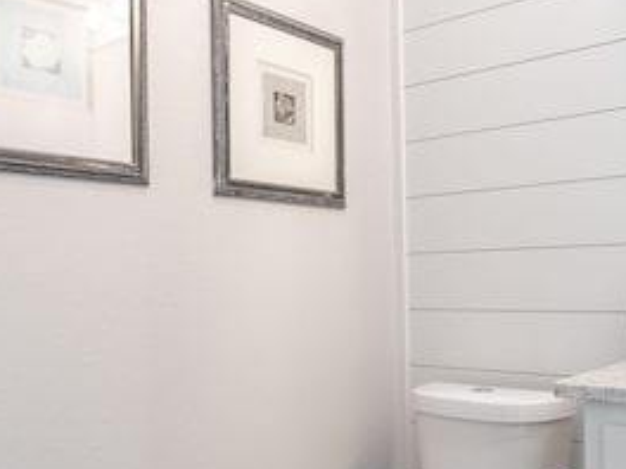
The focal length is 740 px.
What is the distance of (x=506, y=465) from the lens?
1750mm

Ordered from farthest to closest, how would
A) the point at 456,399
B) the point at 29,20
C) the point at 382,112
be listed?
1. the point at 382,112
2. the point at 456,399
3. the point at 29,20

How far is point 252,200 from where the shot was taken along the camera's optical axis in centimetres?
184

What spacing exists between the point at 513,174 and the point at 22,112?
1250 millimetres

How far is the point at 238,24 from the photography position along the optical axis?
6.03 ft

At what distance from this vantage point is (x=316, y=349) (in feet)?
6.53

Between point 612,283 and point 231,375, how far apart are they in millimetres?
973

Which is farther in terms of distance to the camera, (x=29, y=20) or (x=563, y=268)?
(x=563, y=268)

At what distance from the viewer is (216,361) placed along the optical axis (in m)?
1.73

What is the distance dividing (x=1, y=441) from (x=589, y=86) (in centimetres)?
158

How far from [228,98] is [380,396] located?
98 cm

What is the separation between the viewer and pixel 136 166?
158cm

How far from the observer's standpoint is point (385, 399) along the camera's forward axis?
2.21 metres

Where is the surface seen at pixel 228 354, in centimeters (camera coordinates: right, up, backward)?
(-20, -29, -176)

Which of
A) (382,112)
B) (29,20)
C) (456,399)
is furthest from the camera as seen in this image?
(382,112)

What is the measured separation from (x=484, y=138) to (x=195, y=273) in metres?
0.92

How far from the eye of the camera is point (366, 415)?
2.13 meters

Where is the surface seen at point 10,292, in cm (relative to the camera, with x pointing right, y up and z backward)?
(-55, -11, -137)

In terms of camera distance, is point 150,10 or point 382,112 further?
point 382,112

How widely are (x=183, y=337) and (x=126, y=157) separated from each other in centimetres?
41

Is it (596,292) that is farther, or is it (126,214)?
(596,292)

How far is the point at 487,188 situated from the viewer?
208 centimetres

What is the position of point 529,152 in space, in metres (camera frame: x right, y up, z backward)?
(0.58, 0.21, -2.00)
